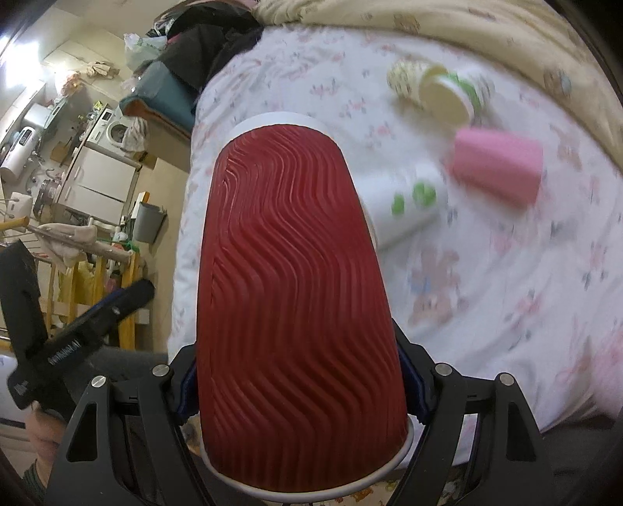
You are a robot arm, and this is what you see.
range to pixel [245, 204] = 7.2 centimeters.
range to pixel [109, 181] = 182.3 centimeters.
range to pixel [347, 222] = 7.8 centimeters.
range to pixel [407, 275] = 21.2 centimeters.
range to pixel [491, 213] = 18.1 centimeters.
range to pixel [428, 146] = 23.2 centimeters.
